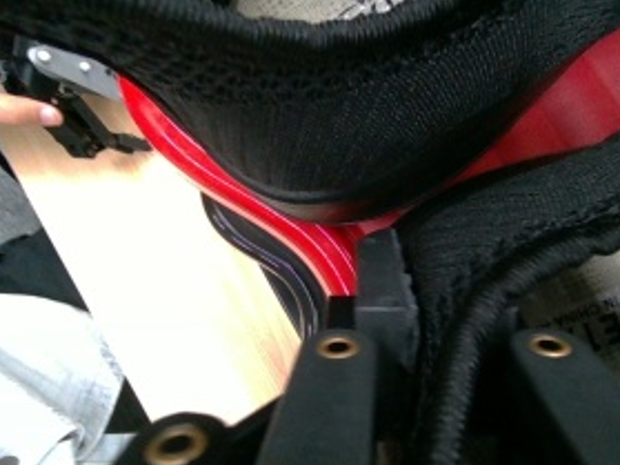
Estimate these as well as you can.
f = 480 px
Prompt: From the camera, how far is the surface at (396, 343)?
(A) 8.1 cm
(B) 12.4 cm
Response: (A)

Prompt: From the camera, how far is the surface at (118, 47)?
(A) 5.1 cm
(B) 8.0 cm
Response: (B)

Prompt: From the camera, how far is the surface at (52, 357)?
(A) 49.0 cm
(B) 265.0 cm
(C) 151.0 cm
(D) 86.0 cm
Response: (A)

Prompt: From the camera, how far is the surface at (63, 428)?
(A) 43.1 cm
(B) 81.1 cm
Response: (A)

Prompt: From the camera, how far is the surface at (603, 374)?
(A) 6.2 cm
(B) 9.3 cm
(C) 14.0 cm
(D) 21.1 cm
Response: (A)

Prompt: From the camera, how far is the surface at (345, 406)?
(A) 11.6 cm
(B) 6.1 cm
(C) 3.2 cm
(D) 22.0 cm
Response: (B)

